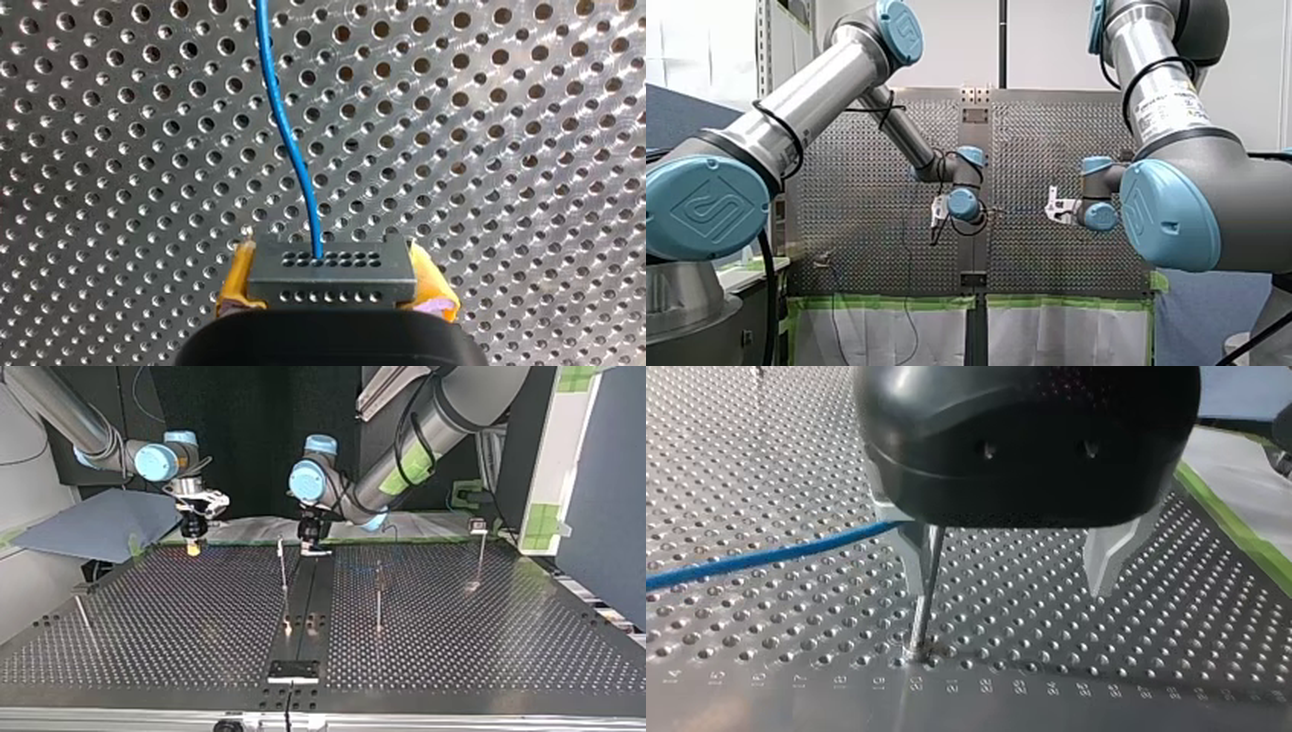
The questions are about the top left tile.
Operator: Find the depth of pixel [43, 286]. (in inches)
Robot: 12.3
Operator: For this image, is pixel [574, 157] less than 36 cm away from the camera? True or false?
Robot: True.
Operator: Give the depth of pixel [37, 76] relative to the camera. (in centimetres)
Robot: 24.9
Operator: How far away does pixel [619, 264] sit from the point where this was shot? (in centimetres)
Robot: 29.3
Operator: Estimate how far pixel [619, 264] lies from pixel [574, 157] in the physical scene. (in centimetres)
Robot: 8.6
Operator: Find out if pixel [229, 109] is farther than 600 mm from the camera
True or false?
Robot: False.
